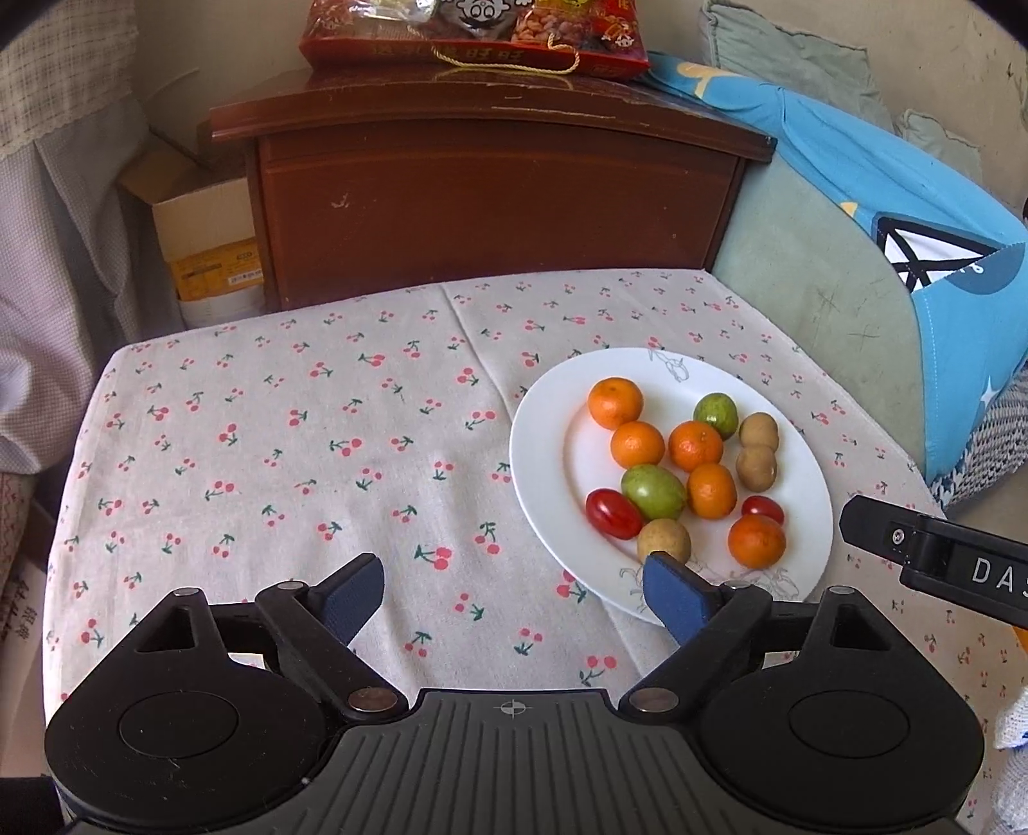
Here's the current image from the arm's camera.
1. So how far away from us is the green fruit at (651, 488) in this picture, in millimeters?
Its depth is about 232 millimeters.
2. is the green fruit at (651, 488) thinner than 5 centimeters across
yes
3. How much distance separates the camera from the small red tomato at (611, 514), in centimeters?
22.7 centimeters or so.
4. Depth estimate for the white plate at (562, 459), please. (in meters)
Maybe 0.263 meters.
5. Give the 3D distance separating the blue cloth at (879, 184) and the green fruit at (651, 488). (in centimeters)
Roughly 32.2 centimeters in a straight line.
